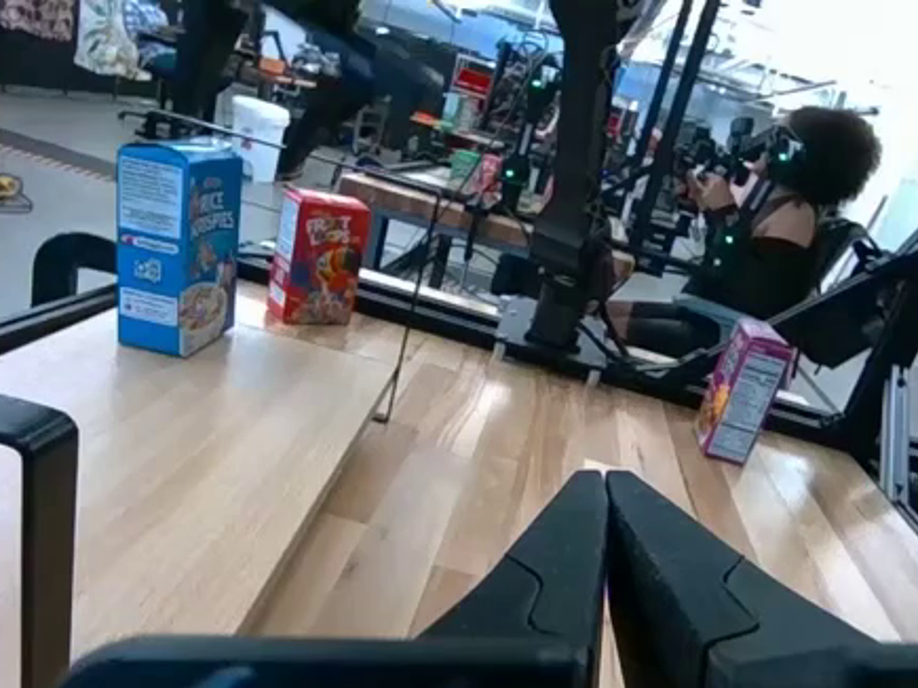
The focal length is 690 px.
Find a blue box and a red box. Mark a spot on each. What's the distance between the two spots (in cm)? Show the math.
Blue box: at (176, 176), depth ≈ 38.8 cm
Red box: at (326, 220), depth ≈ 64.0 cm
Gap in the image plane ≈ 3.6 cm
Depth gap = 64.0 − 38.8 = 25.2 cm
Total distance = √(gap in the image plane² + depth gap²) = √(3.6² + 25.2²) = 25.5 cm
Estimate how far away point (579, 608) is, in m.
0.063
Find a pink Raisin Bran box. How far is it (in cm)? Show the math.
Position in the image: (748, 376)
Edge pixels: (711, 455), (771, 327)
Span in pixels = √((771 − 711)² + (455 − 327)²) = 141 px
True span ≈ 13.2 cm
Distance = focal length × true span ÷ span in pixels = 690 × 13.2 ÷ 141 = 64.6 cm
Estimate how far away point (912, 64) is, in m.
3.630
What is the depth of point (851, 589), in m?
0.494
